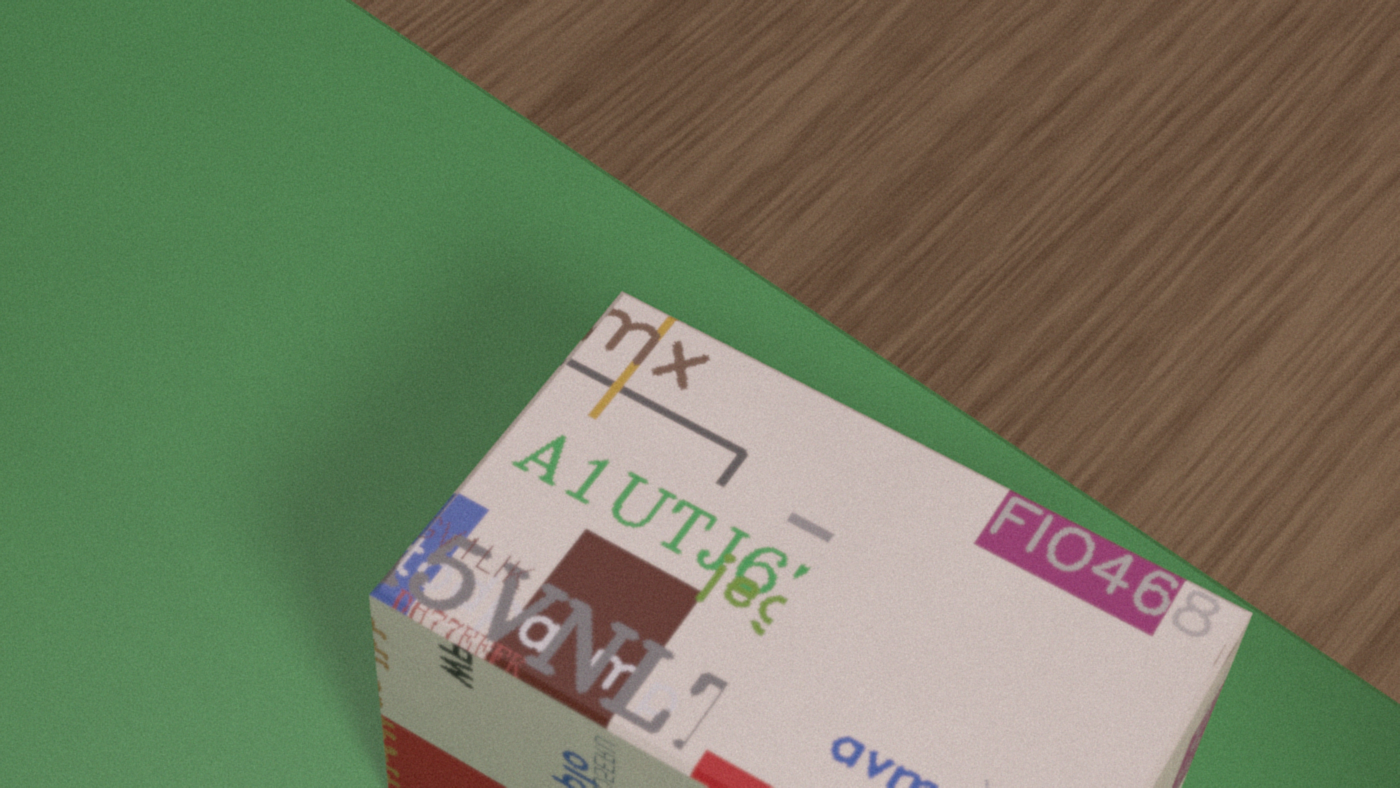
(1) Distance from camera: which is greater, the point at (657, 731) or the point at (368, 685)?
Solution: point at (368, 685)
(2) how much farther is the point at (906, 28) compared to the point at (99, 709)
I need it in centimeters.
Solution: 99.8
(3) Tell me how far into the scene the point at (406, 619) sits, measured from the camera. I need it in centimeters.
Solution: 27.3
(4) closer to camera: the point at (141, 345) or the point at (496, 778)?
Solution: point at (496, 778)
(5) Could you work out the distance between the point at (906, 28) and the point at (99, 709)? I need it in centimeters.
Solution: 103.8
